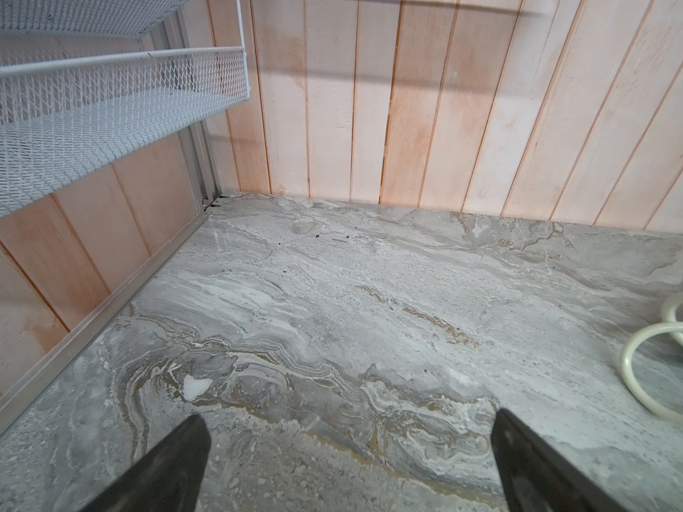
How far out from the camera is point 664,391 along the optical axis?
214mm

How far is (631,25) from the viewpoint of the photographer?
0.321 meters

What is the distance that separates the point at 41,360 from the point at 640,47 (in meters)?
0.667

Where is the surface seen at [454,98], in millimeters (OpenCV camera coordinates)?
(148, -193, 376)

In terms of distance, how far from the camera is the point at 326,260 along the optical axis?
1.082 feet

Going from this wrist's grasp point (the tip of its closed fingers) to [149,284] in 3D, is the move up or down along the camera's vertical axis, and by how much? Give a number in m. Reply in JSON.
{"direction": "up", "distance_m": 0.025}

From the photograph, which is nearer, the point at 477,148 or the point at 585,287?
the point at 585,287

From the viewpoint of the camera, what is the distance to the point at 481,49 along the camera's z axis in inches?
13.60

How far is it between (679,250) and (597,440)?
0.347 m

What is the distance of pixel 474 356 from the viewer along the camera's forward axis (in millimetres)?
236

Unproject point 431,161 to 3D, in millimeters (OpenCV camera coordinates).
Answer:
(133, -130, 419)

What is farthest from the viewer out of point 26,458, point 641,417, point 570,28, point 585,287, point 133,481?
point 570,28

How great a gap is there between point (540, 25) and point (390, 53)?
17.1 centimetres

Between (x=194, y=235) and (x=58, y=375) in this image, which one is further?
(x=194, y=235)

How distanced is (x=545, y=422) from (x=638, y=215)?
0.421m

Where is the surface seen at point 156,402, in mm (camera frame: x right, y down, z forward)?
(-129, 96, 202)

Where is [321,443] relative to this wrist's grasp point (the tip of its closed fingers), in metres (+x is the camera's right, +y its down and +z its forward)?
(-0.016, 0.061, 0.089)

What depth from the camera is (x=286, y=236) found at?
36.5cm

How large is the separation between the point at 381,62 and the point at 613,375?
386 millimetres

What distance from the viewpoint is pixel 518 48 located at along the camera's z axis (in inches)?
13.44

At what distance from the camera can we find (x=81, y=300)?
0.940 ft

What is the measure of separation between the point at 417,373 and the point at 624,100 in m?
0.428

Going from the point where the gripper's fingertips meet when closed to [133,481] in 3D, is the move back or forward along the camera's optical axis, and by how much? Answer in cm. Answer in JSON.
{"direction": "back", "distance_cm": 2.9}

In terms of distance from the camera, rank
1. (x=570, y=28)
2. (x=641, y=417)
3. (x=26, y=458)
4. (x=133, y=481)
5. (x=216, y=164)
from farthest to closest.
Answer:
1. (x=216, y=164)
2. (x=570, y=28)
3. (x=641, y=417)
4. (x=26, y=458)
5. (x=133, y=481)

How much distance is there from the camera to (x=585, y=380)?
221mm

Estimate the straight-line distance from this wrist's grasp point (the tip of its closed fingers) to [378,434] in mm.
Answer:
113

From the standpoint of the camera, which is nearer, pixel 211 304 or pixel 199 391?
pixel 199 391
